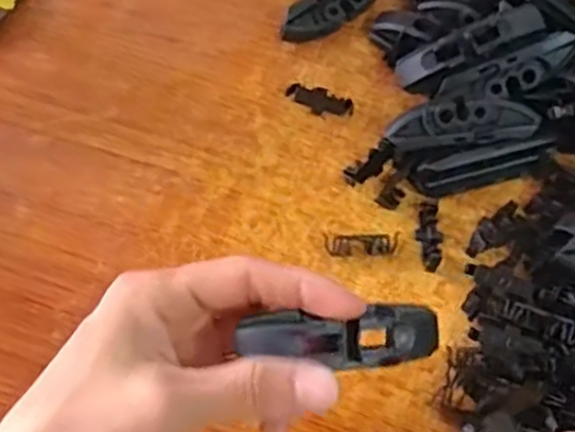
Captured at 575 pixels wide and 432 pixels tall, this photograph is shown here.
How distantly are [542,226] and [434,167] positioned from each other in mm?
60

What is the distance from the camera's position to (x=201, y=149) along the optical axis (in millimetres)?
388

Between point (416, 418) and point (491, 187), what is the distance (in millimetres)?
124

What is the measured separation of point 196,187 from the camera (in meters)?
0.377

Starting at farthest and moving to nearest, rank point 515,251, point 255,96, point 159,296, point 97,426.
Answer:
1. point 255,96
2. point 515,251
3. point 159,296
4. point 97,426

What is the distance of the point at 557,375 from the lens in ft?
1.049

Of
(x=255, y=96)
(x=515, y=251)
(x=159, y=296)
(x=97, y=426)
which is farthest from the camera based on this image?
(x=255, y=96)

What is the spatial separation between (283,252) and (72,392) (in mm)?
154

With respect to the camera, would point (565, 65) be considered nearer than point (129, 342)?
No

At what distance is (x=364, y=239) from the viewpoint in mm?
362

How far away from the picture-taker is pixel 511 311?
338mm

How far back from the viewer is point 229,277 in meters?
0.253

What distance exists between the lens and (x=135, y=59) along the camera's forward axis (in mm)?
411

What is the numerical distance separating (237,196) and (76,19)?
14.3 centimetres

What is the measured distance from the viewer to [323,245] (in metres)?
0.362

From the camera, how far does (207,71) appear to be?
1.347 ft

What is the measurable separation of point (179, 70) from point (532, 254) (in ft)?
0.674

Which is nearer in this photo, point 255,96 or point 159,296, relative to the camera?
point 159,296

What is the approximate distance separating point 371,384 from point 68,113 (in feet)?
0.689

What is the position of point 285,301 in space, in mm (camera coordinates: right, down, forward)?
(-1, 29, 253)

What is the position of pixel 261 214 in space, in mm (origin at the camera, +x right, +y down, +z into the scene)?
(-13, 0, 370)

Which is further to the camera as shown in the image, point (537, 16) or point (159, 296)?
point (537, 16)

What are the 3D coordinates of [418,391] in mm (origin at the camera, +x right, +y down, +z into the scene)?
(58, 78, 332)
